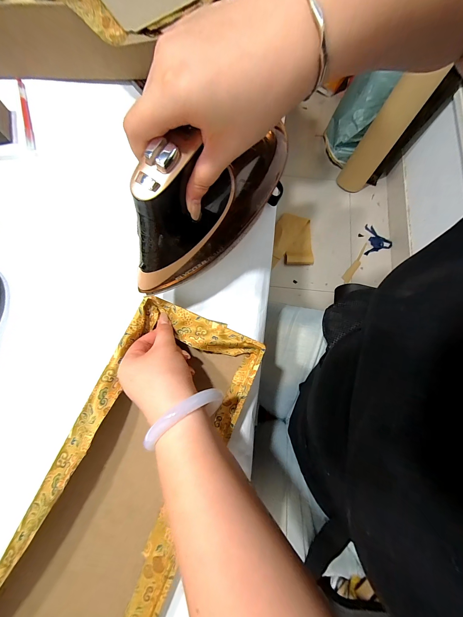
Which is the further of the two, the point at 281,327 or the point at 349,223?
the point at 349,223

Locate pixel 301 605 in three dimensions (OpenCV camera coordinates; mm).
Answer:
(46, 193, 159)

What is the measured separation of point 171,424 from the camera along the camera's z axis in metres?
0.210

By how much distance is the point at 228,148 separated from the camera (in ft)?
0.618

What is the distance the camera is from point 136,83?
0.423m

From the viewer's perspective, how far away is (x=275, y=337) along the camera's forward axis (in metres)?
0.480

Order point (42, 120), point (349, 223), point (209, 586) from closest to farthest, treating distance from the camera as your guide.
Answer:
1. point (209, 586)
2. point (42, 120)
3. point (349, 223)

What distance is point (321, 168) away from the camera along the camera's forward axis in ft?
4.007

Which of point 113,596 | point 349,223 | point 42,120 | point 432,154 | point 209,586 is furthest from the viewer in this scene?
point 349,223

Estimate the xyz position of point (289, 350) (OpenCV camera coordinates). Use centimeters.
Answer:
(11.2, 8.1, 46.8)

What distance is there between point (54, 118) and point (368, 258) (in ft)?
3.928

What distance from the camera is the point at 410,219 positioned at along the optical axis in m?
1.044

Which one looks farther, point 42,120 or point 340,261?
point 340,261

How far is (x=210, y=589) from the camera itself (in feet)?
0.527

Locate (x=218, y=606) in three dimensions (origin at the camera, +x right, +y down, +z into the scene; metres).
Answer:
(-0.009, 0.189, 0.155)

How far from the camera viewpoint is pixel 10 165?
15.24 inches

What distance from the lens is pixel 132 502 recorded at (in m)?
0.294

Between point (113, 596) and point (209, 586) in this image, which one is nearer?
point (209, 586)

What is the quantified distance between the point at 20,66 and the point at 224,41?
0.491 meters

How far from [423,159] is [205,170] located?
1.198 m

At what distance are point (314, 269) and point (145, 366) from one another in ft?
3.396

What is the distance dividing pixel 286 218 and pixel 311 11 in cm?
108.4

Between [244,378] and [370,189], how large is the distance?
131.1 centimetres
